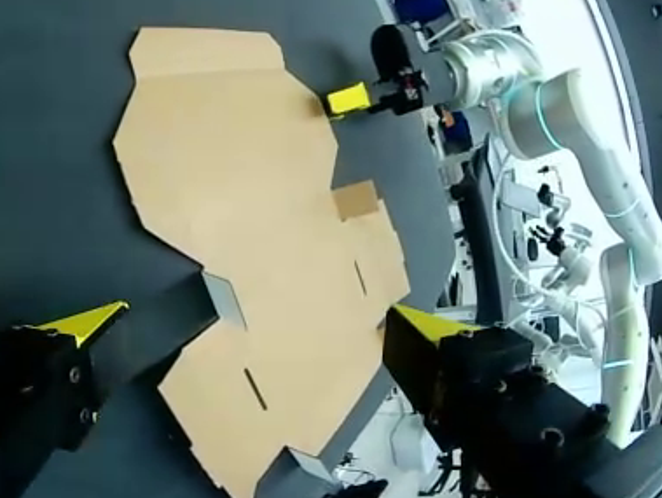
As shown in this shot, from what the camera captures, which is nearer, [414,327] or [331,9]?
[414,327]

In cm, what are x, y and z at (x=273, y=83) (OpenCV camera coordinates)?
(-5.3, -16.0, 32.9)

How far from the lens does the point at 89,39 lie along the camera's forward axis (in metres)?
0.172

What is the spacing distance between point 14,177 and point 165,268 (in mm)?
109

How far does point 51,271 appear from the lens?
15.4 cm

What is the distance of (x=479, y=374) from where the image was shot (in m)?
0.073

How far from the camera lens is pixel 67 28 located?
0.516 ft

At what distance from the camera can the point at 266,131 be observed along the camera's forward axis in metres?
0.313

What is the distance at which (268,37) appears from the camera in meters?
0.331

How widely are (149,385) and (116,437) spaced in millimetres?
42

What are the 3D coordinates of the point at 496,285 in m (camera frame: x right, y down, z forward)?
(0.691, 0.176, 1.427)

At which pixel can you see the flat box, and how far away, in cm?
(257, 242), 28.9 cm

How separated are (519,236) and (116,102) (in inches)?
167.54

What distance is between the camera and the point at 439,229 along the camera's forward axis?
2.375 feet

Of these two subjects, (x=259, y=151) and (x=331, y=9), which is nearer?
(x=259, y=151)

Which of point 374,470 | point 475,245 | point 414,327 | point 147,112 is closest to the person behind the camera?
point 414,327

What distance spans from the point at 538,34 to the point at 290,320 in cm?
487.1

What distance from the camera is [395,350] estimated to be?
0.104 meters
